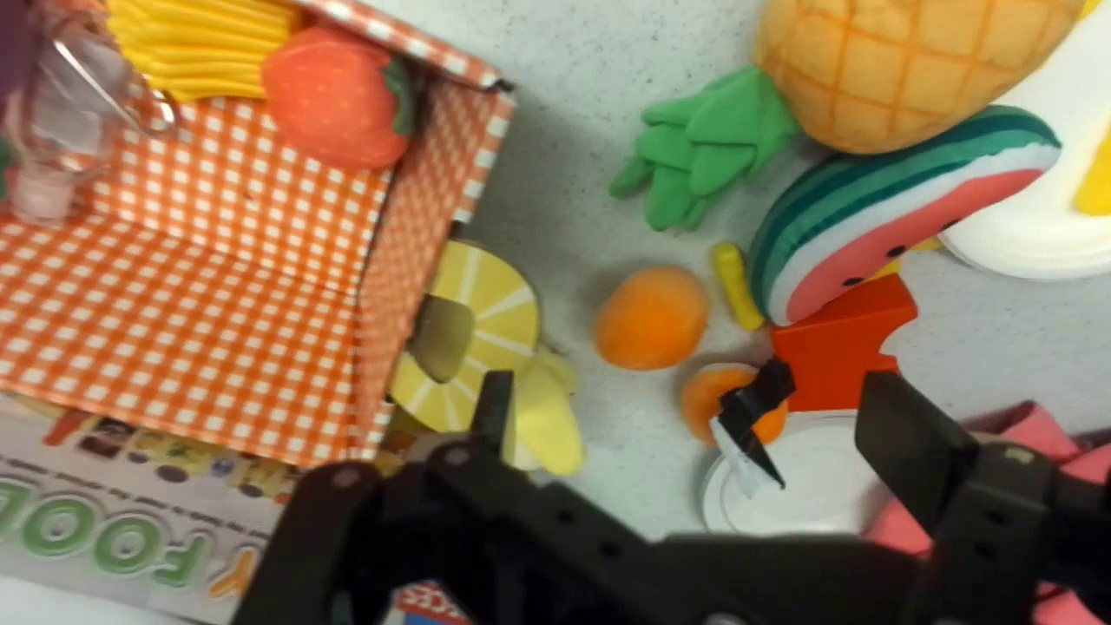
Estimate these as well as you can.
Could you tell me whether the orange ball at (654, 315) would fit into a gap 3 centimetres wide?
No
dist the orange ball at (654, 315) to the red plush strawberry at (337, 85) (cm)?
16.4 centimetres
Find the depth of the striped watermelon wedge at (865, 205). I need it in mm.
255 millimetres
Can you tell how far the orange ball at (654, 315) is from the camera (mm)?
297 millimetres
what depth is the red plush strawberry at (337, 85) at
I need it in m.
0.218 metres
